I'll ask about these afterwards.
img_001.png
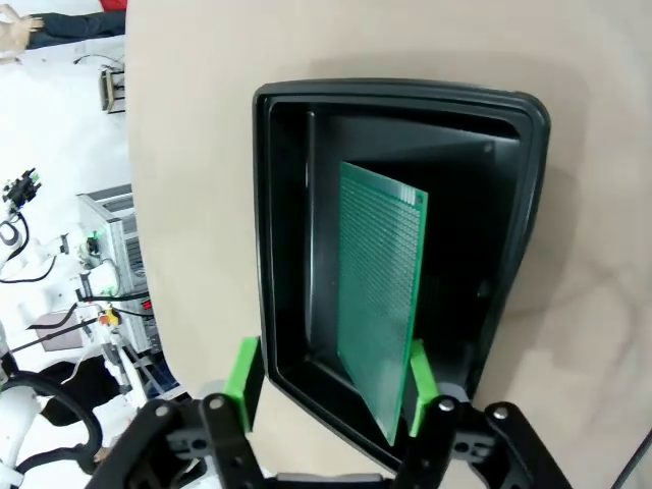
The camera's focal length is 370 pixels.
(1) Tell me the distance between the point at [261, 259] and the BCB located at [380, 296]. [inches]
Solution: I get 3.0 inches.
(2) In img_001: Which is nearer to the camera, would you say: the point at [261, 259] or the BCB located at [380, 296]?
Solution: Pretty sure it's the BCB located at [380, 296].
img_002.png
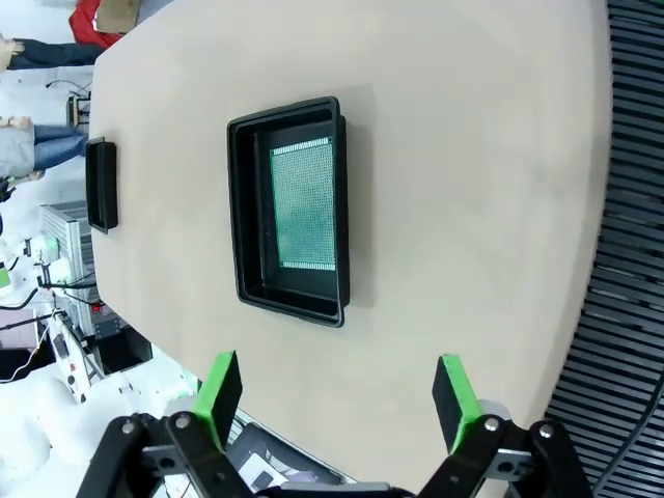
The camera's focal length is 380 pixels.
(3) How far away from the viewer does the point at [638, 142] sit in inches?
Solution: 6.3 inches.
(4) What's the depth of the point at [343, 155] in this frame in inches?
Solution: 11.9 inches.
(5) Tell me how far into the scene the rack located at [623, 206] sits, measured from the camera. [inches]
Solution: Estimated at 6.8 inches.
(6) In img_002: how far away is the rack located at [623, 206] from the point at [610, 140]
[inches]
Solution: Estimated: 1.6 inches.
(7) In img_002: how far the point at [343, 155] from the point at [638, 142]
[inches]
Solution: The distance is about 8.9 inches.
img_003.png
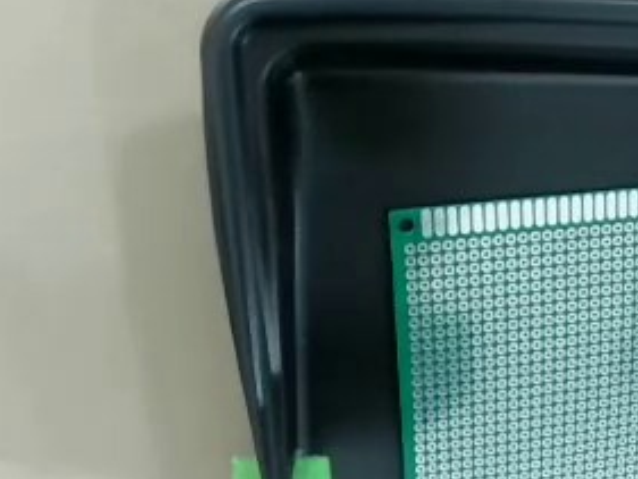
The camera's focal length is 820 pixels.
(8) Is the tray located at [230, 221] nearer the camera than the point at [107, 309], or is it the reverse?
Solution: It looks like the tray located at [230, 221] is nearer.
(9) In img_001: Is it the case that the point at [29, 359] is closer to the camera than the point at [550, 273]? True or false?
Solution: false
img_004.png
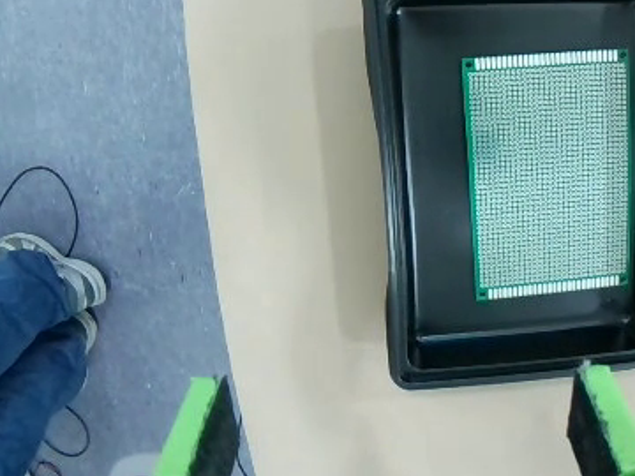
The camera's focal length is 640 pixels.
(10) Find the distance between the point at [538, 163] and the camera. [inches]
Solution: 11.1 inches, roughly.
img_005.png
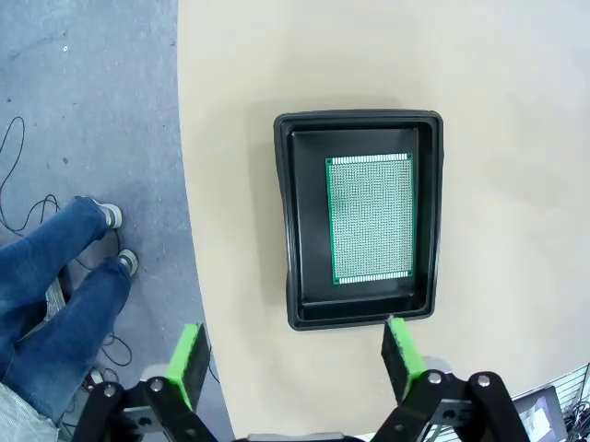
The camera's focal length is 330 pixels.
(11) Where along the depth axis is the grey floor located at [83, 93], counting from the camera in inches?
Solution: Roughly 40.6 inches.
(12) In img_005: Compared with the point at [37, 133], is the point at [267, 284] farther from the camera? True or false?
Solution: false
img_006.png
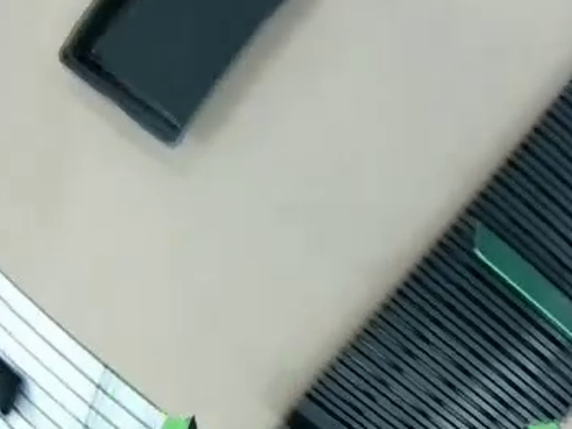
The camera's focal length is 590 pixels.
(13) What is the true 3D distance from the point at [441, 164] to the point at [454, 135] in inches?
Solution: Somewhere around 1.0 inches.
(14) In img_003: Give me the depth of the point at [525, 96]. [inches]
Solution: Close to 5.9 inches.
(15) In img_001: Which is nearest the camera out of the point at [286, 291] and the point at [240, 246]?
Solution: That would be the point at [286, 291].
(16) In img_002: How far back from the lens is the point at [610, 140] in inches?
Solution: Roughly 6.8 inches from the viewpoint.
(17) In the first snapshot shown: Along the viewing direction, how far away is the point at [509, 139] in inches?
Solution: Looks like 4.7 inches.
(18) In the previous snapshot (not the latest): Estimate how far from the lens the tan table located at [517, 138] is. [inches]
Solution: Roughly 11.1 inches.
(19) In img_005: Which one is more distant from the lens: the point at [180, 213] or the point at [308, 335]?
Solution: The point at [180, 213] sits farther back.
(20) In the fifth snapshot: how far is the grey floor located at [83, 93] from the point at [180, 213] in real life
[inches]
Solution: roughly 24.7 inches
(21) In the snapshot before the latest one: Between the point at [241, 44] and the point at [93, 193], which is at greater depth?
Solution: The point at [93, 193] is further away.
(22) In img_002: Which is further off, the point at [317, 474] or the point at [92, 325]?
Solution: The point at [92, 325] is the farther one.
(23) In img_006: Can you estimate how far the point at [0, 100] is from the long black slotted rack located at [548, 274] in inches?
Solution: That's roughly 19.8 inches.
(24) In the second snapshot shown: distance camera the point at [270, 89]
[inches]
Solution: It's 13.8 inches away.
